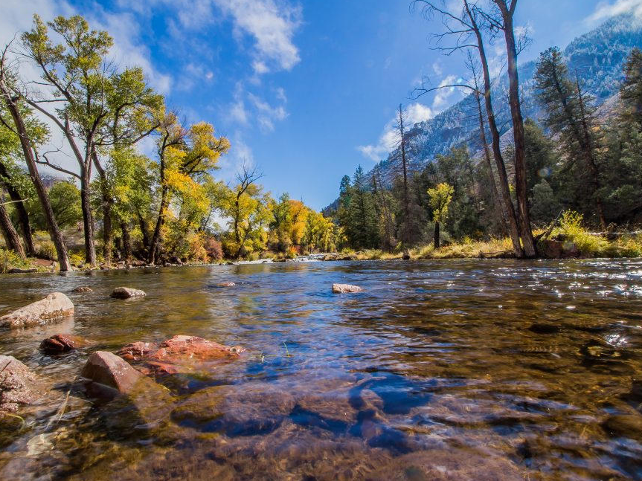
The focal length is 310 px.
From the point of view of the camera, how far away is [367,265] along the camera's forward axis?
16.4 metres

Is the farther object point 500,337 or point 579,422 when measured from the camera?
point 500,337

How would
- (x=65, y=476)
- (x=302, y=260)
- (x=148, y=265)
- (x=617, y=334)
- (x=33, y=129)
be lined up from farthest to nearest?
(x=302, y=260)
(x=148, y=265)
(x=33, y=129)
(x=617, y=334)
(x=65, y=476)

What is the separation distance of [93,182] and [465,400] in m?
24.4

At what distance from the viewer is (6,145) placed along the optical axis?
14.9m

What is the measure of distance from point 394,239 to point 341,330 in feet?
147

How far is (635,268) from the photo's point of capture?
7.05 metres

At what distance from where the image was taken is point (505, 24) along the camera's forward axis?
1006cm

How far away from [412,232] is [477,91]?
37162mm

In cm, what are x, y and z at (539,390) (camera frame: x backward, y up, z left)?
(-179, -84, -121)

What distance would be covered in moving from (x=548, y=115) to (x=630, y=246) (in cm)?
3160

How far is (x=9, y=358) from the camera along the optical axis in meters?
2.16

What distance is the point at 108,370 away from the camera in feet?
6.77

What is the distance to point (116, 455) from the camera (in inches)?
52.7

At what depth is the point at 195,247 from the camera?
29812mm

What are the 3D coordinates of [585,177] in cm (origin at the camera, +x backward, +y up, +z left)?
(-3126, 613, -2559)

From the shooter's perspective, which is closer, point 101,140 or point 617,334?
point 617,334

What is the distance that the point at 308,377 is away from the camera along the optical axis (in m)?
2.13

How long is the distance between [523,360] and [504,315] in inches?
60.2

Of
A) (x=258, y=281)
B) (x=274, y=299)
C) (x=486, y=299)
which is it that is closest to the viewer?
(x=486, y=299)

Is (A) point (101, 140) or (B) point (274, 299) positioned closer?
(B) point (274, 299)

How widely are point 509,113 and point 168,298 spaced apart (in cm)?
1517

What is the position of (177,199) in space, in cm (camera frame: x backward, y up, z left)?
(-2645, 349, 1232)
